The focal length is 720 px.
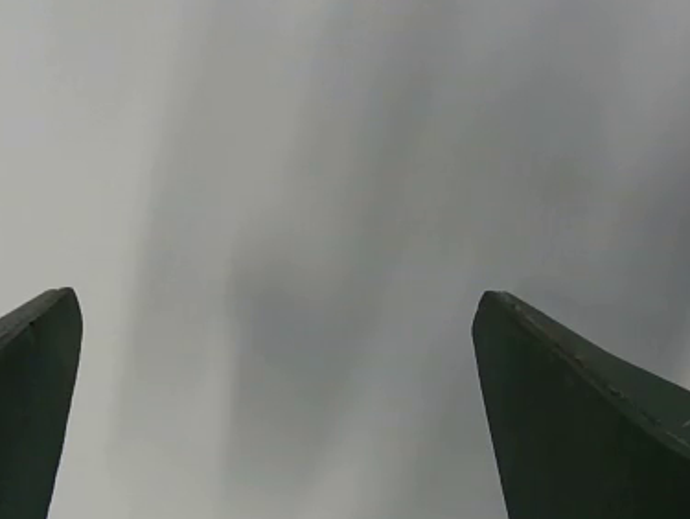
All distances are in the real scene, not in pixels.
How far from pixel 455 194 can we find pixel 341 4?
6.1 centimetres

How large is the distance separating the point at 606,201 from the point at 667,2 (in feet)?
0.15

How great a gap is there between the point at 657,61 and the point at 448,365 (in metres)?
0.08

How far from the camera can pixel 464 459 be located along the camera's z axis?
0.17 m

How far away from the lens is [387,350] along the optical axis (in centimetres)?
18.3

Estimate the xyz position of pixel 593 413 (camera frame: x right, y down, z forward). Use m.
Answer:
(0.034, 0.021, 0.100)

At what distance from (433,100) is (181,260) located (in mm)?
82

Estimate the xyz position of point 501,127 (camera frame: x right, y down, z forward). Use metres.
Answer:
(0.037, -0.031, 0.180)

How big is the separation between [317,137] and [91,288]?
0.08 m

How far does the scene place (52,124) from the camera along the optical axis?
22.6 centimetres

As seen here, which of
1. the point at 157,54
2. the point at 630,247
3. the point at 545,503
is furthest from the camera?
the point at 157,54

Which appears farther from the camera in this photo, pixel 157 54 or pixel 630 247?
pixel 157 54

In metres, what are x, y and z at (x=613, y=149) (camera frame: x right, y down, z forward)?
(0.060, -0.024, 0.171)

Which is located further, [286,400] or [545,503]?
[286,400]

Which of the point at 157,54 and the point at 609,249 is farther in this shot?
the point at 157,54

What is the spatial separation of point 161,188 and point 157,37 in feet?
0.15

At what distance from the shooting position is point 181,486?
19.7 centimetres

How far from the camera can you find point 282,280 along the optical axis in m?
0.19

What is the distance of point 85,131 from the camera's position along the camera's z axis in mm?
221

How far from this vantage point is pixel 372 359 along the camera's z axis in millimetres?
184

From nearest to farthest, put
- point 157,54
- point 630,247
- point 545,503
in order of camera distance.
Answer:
point 545,503 → point 630,247 → point 157,54

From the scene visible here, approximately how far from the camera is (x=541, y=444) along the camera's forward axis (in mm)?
117

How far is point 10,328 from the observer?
0.11 metres
